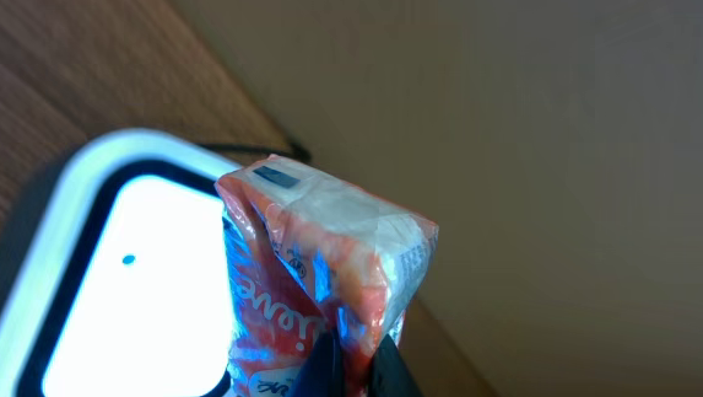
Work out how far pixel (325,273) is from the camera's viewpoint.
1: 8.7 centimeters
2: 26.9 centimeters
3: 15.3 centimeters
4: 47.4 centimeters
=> 1
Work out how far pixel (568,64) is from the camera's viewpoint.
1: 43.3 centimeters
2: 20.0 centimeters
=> 2
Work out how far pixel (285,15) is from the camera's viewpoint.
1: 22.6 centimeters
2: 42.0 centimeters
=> 1
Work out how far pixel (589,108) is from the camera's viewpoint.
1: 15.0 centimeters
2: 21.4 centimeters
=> 2
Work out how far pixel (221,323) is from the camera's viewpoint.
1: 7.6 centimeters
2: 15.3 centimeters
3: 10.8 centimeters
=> 2
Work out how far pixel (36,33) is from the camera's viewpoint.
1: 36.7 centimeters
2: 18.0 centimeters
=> 2
